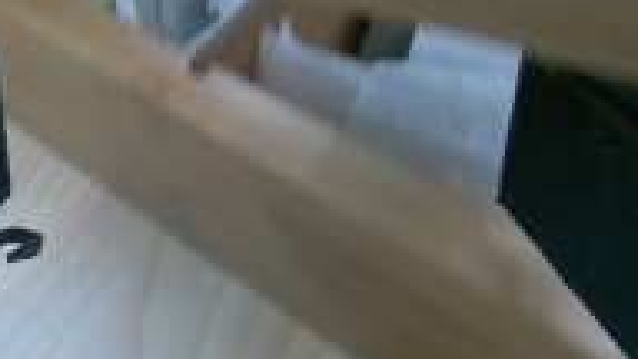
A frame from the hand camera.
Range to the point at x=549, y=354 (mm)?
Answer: 114 mm
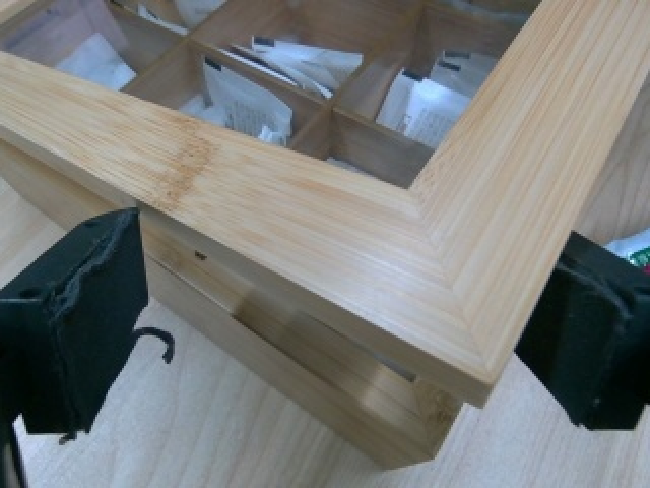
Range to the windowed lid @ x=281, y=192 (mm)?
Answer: 87 mm
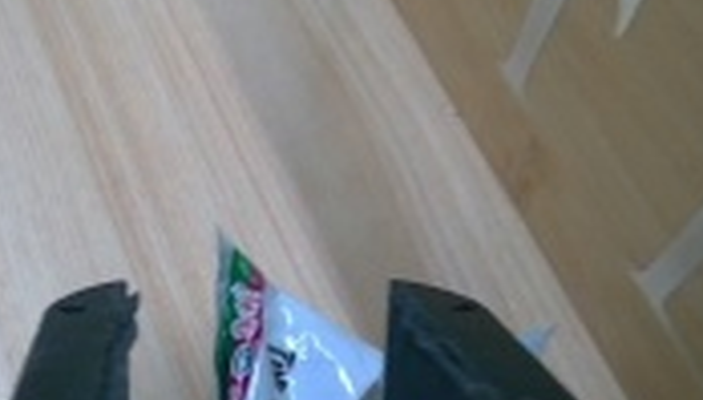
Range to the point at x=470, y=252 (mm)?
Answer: 166 mm
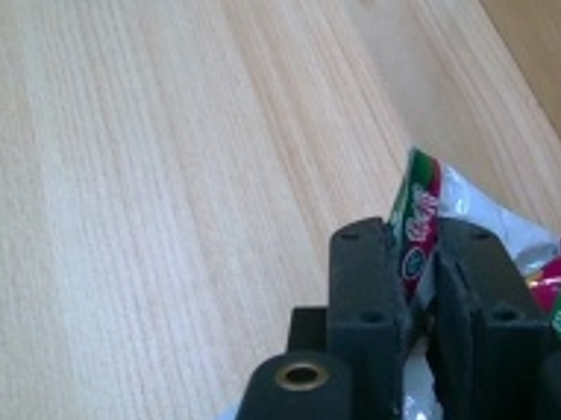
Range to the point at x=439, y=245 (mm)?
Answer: 98 mm
